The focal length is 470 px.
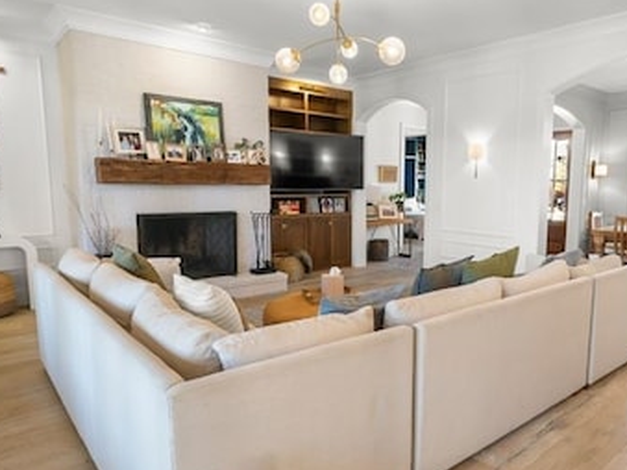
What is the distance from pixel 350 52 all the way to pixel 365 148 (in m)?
3.87

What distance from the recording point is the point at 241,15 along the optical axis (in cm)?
449

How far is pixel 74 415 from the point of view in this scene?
8.65 feet

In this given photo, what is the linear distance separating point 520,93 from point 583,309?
3.00 m

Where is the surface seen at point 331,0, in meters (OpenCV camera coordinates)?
(0.20, -1.96, 3.98)

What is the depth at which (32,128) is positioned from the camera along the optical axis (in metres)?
5.27

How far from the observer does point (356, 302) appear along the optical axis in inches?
83.2

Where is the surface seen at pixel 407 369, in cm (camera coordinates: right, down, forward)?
(39, 54, 185)

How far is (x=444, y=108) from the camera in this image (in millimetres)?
5616

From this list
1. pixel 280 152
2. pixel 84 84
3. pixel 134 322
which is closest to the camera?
pixel 134 322

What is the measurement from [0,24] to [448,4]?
4160 millimetres

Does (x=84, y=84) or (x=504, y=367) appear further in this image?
(x=84, y=84)

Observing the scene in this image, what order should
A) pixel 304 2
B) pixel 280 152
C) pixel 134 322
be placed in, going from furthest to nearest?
pixel 280 152 > pixel 304 2 > pixel 134 322

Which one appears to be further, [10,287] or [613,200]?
[613,200]

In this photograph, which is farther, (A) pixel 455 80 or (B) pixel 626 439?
(A) pixel 455 80

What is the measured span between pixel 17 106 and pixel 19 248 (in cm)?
142

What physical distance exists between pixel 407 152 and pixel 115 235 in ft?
20.4

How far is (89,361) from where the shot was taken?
218 cm

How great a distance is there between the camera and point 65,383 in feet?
9.15

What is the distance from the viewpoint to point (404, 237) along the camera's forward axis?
881 cm

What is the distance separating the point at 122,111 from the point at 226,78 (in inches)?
46.9

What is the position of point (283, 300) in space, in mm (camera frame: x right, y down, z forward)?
(-167, 456, 3342)

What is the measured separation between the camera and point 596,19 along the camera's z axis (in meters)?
3.98
